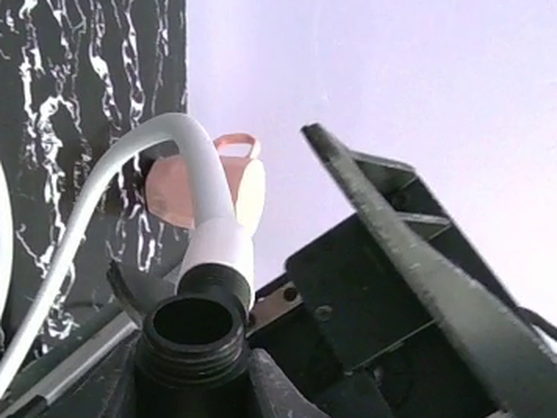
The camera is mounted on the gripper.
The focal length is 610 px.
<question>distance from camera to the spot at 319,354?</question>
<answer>236 mm</answer>
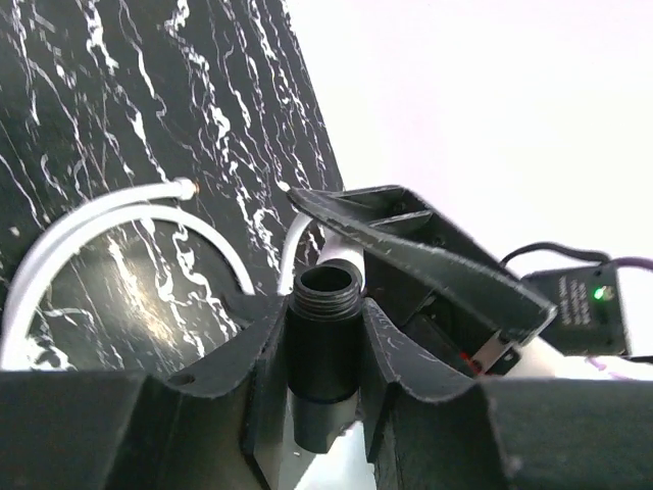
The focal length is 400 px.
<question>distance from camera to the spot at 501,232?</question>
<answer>738 mm</answer>
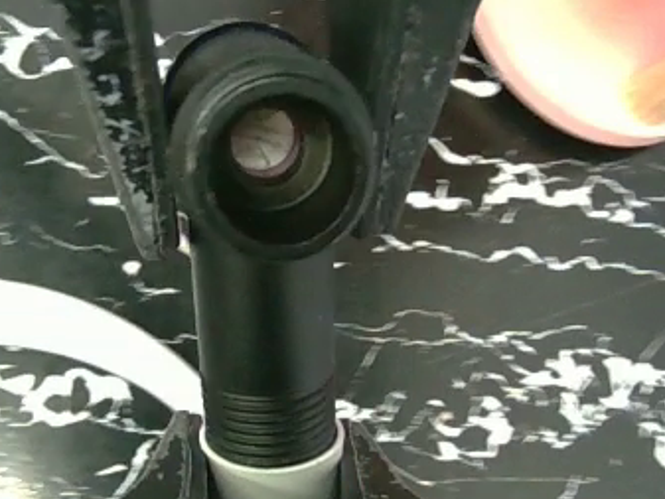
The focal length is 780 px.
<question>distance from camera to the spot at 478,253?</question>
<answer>408 mm</answer>
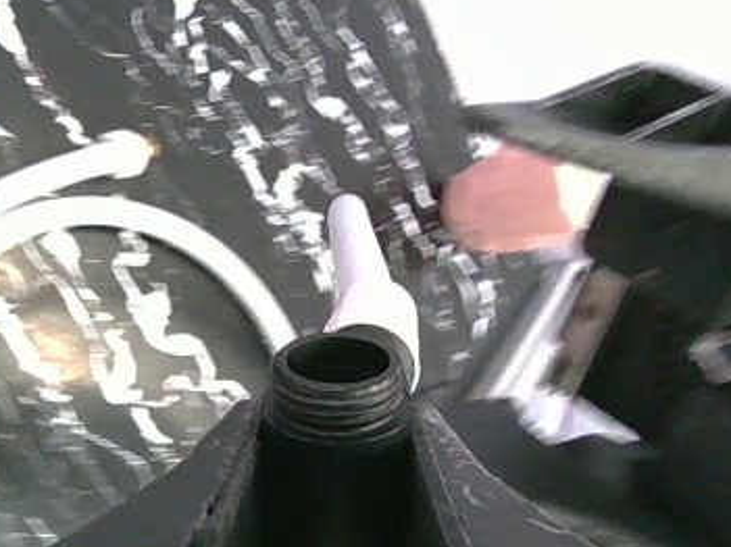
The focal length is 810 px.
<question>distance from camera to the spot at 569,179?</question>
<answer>608 mm</answer>
